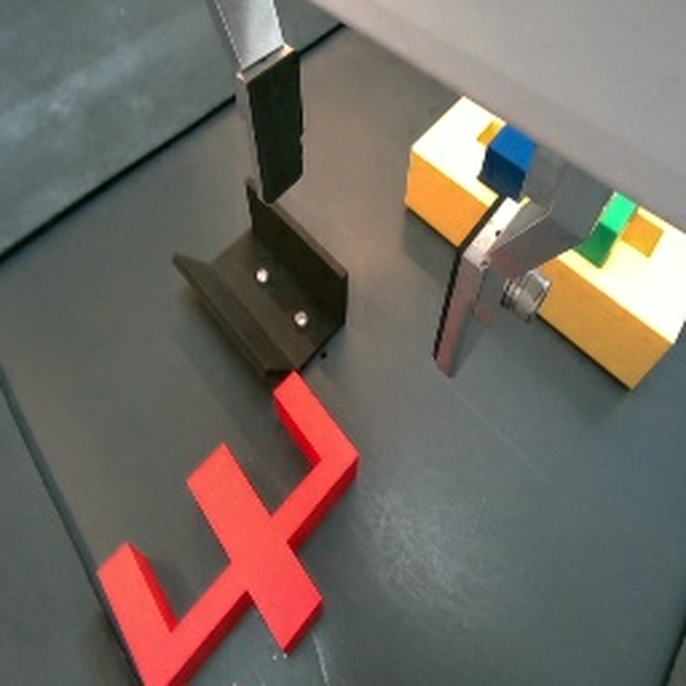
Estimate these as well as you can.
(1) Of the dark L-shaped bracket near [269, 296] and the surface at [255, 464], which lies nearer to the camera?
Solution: The surface at [255, 464] is the nearer one.
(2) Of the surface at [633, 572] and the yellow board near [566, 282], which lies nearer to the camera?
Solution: The surface at [633, 572] is the nearer one.
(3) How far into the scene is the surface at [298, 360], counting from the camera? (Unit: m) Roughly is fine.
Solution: I'd estimate 0.34 meters.
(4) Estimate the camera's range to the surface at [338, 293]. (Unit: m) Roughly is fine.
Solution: The depth is 0.33 meters.
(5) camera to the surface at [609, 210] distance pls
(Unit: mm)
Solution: Roughly 302 millimeters.
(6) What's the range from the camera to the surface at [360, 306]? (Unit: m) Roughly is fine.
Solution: Its depth is about 0.37 meters.
